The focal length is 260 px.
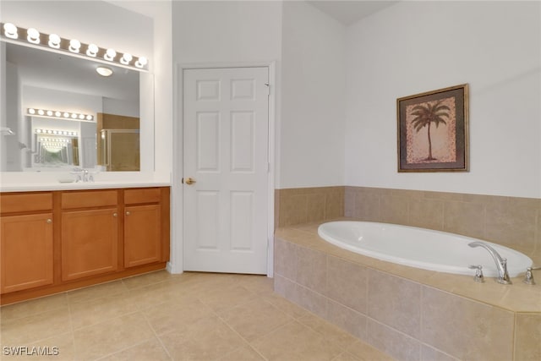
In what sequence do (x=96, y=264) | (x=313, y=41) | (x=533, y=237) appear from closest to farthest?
(x=533, y=237) < (x=96, y=264) < (x=313, y=41)

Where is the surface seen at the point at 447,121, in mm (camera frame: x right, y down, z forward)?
(1473, -492, 2123)

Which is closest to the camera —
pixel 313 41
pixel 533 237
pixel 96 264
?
pixel 533 237

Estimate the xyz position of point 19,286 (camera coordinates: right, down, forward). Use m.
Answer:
(-1.81, 0.76, 1.84)

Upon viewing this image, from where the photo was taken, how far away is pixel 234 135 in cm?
244

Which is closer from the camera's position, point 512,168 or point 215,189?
point 512,168

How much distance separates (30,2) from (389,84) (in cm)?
339

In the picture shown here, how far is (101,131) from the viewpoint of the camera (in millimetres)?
2613

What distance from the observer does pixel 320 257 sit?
1.73 m

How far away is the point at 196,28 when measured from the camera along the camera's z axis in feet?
7.87

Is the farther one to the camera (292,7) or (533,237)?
(292,7)

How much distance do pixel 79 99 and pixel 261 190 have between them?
2.03 meters

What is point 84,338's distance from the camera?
1493 millimetres

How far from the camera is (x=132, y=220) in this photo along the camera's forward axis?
7.63 feet

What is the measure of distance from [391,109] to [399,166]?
58cm

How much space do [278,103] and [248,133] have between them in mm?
394

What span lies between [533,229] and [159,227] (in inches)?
117

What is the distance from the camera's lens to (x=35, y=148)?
228 cm

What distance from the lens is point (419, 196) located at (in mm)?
2326

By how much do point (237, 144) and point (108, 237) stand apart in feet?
4.57

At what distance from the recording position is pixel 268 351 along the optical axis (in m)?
1.40

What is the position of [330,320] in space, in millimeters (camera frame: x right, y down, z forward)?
(390, 918, 1670)
